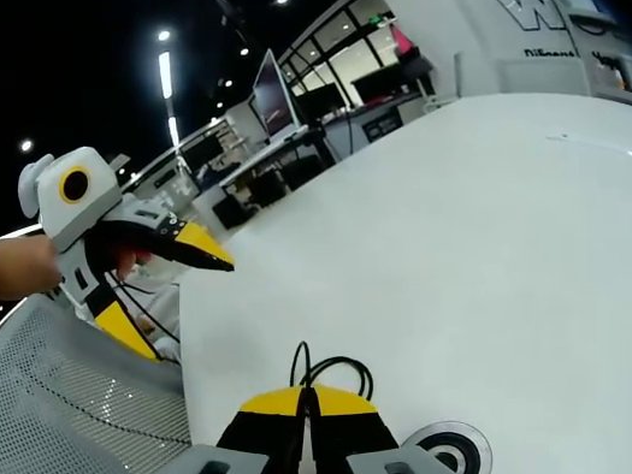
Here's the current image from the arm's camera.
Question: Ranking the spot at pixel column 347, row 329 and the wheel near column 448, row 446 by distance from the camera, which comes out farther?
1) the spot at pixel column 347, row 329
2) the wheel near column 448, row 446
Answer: 1)

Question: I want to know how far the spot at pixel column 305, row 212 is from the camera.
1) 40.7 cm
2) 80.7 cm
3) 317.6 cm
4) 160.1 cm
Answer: 1)

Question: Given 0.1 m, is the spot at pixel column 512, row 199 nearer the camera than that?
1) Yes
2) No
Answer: 2)

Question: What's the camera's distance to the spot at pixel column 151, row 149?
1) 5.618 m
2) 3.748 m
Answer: 2)

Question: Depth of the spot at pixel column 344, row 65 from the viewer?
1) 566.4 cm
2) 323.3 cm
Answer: 2)

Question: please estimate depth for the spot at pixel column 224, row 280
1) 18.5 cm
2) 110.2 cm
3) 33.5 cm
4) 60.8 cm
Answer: 3)

